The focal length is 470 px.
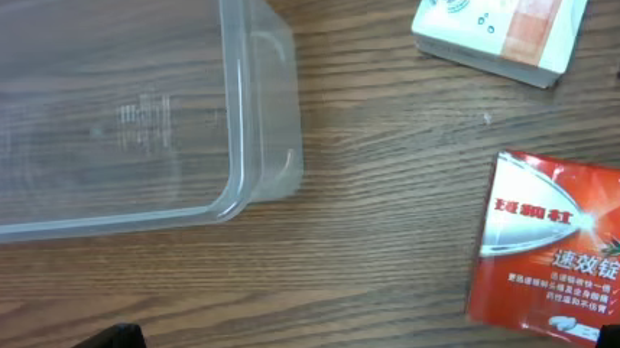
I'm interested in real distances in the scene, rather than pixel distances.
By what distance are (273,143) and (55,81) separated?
203 millimetres

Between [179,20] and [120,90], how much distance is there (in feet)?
0.230

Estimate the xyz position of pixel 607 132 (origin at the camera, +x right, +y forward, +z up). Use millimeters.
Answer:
(158, 233, 22)

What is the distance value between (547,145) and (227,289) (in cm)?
21.2

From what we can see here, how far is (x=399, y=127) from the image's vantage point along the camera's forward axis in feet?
0.893

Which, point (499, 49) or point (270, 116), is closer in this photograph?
point (499, 49)

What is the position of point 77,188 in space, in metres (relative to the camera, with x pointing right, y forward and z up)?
(-0.162, 0.349, -0.010)

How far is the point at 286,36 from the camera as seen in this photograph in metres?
0.290

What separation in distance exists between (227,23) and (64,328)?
0.264 m

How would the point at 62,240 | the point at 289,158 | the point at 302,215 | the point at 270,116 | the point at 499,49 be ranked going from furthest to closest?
1. the point at 62,240
2. the point at 302,215
3. the point at 289,158
4. the point at 270,116
5. the point at 499,49

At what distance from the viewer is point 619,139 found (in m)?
0.231

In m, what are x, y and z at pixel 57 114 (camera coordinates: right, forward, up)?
(-0.179, 0.357, 0.042)

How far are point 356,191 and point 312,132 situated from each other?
0.150 ft

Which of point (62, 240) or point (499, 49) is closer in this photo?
point (499, 49)

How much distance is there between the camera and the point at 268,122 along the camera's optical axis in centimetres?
24.2

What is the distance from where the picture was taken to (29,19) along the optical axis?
30.0 cm

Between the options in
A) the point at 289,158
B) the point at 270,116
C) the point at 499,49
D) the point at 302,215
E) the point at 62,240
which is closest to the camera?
the point at 499,49

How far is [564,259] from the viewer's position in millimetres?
212

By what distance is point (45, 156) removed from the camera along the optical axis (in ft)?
1.178

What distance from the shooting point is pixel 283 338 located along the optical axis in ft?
0.957

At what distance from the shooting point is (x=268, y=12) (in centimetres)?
26.1

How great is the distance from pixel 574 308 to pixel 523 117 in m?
0.103

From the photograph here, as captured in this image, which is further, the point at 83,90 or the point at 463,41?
the point at 83,90
